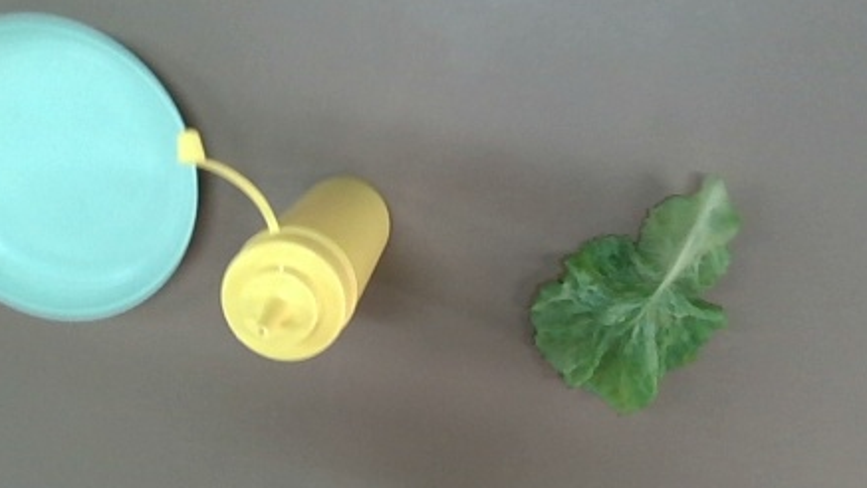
I'd like to know the width of the lettuce near (637, 298). Report lengths in cm. Number only.
Answer:
10
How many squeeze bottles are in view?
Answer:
One
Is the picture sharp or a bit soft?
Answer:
The picture is a bit soft, with fine detail slightly blurred.
Ranking the lettuce near (637, 298) and the bottle near (304, 270) by distance from the camera, which comes out farther?
Answer:
lettuce
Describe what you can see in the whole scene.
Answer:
A yellow squeeze bottle with an attached cap stands on a plain grey-brown surface. To its left is a pale turquoise plate that is cut off by the edge of the photo, and to its right lies a green leaf that looks like lettuce.
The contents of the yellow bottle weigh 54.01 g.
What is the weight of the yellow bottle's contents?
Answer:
The contents of the yellow bottle weigh 54.01 g.
Along its longest axis, how long is the lettuce near (637, 298), in cm? Number only.
Answer:
16
